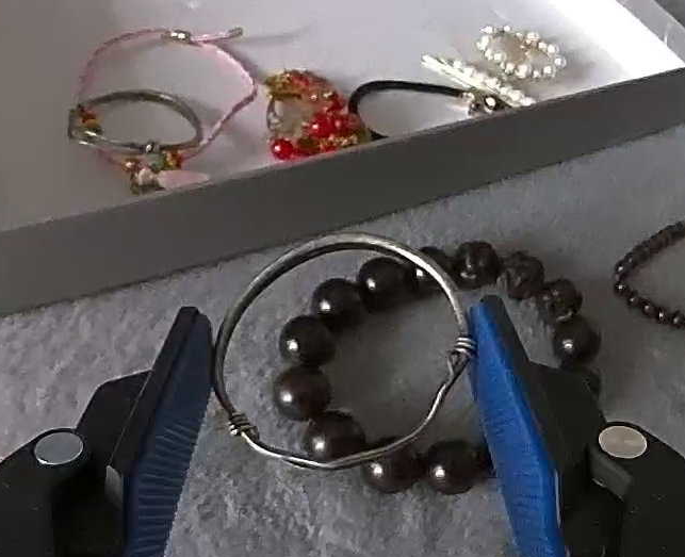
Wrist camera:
camera depth of the spot at pixel (624,55) (cm)	27.8
viewer distance to the spot at pixel (141,133) (cm)	21.3
the spot at pixel (128,175) range from camera (cm)	19.9
the spot at pixel (128,448) camera distance (cm)	8.3
d(the spot at pixel (624,55), the spot at pixel (360,26)) (cm)	12.8
